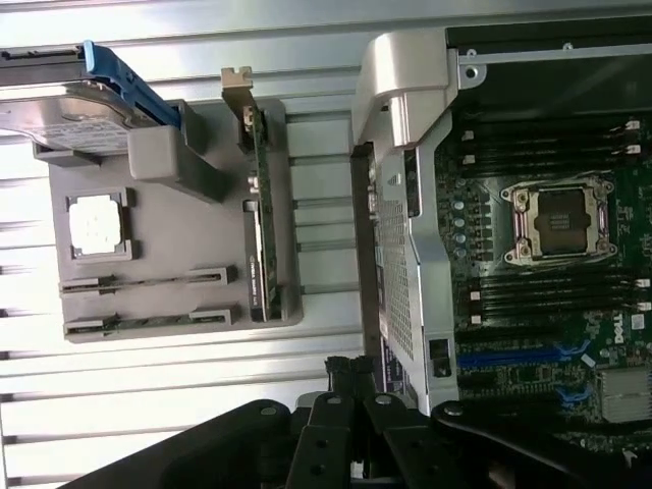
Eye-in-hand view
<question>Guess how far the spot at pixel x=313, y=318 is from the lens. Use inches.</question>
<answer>Looks like 14.7 inches.</answer>
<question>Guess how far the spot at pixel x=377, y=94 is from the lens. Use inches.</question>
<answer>Looks like 8.3 inches.</answer>
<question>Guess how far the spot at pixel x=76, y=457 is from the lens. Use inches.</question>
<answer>Looks like 14.8 inches.</answer>
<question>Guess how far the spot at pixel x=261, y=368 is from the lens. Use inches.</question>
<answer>Looks like 14.7 inches.</answer>
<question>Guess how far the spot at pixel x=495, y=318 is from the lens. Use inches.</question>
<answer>Looks like 14.1 inches.</answer>
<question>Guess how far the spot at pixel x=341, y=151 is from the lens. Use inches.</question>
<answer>Looks like 14.7 inches.</answer>
